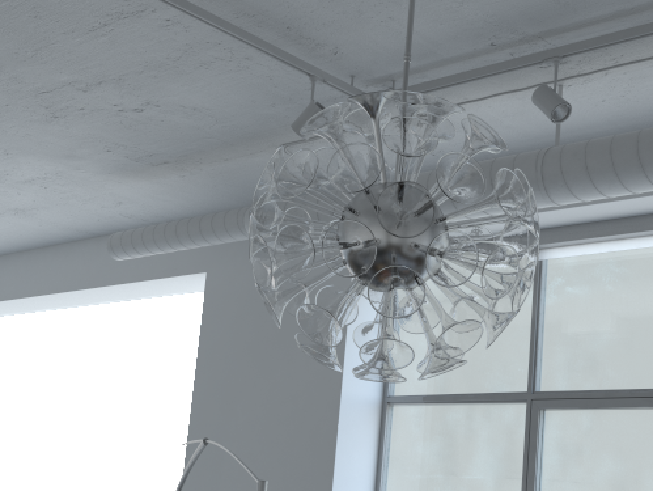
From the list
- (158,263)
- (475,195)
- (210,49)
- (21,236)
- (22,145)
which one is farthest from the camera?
(21,236)

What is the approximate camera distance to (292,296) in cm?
219

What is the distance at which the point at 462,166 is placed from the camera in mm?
2025

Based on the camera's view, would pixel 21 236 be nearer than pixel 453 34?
No

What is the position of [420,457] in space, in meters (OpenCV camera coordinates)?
(1.29, 2.91, 15.82)

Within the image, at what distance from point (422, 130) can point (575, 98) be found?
2.85 meters

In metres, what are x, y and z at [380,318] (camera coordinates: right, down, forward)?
(0.10, 0.14, 2.26)

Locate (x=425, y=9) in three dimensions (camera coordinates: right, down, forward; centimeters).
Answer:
(35, -82, 411)

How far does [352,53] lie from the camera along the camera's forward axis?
4.51m

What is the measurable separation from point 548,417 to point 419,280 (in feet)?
51.0

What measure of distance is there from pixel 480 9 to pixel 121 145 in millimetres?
2376

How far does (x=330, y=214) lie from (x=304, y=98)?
2.88 m

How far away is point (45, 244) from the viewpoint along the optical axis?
26.3 ft

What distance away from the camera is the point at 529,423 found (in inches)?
213

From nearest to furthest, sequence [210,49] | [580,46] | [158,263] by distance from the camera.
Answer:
[580,46], [210,49], [158,263]

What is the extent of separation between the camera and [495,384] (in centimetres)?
1646

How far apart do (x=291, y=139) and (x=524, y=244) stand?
3304mm

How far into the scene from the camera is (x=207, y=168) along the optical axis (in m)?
6.05

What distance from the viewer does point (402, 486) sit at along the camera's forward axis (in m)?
15.5

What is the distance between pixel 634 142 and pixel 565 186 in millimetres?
311

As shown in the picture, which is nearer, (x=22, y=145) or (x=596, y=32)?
(x=596, y=32)

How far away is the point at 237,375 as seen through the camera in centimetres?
640

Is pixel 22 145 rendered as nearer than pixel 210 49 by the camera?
No
